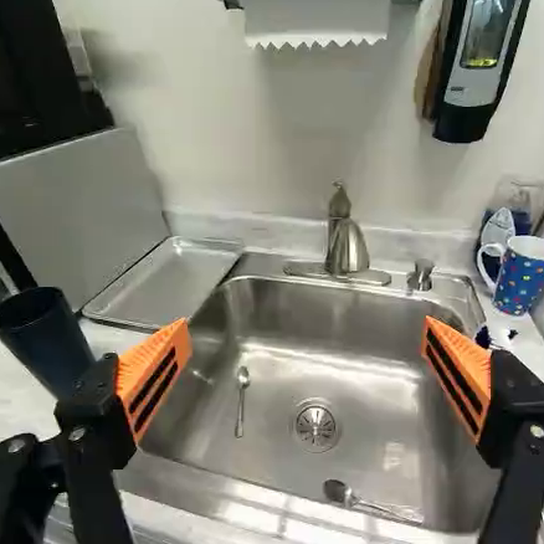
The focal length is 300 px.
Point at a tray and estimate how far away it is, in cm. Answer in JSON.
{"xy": [165, 285], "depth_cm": 69.8}
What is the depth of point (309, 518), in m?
0.34
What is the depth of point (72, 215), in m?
0.55
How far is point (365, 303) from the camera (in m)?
0.69
